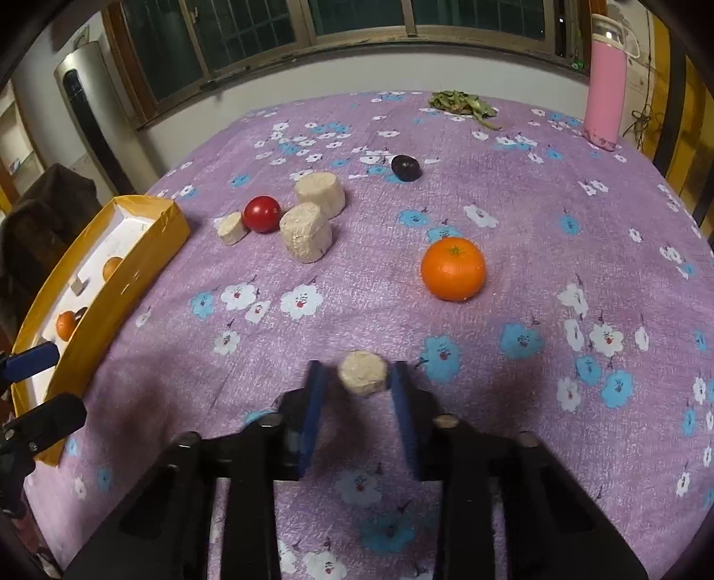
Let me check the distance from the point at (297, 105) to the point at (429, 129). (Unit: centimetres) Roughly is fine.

I'd say 30 cm.

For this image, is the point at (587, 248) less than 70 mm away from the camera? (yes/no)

No.

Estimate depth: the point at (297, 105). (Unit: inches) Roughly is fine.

Looks like 17 in.

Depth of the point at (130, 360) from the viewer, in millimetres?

Its depth is about 158 mm.

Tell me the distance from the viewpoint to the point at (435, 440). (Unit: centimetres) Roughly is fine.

Depth: 7 cm.

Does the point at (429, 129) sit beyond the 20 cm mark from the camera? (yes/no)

Yes.

